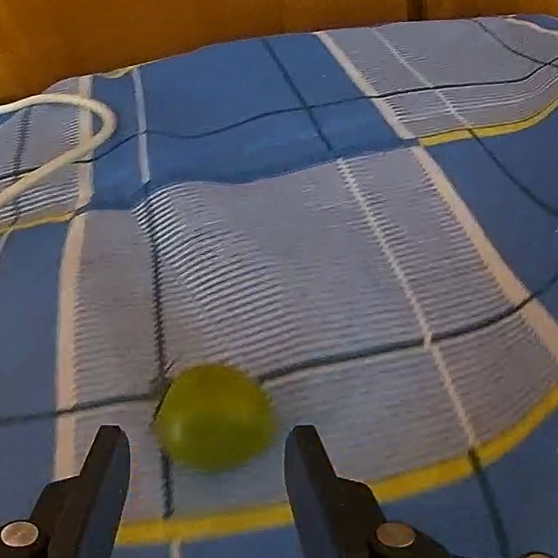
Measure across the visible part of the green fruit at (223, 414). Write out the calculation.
Real size: about 3.6 cm
Edges: (151, 431), (272, 404)
Size in pixels = sqrt((272 - 151)^2 + (431 - 404)^2) = 124 px
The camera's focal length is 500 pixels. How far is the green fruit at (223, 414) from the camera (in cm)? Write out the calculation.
Depth = focal length * real size / size in pixels = 500 * 3.6 / 124 = 14.5 cm
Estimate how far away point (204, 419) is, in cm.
13.6
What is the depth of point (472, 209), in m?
0.19
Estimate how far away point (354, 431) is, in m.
0.15
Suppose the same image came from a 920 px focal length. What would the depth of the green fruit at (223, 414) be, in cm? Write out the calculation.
Depth = focal length * real size / size in pixels = 920 * 3.6 / 124 = 26.7 cm
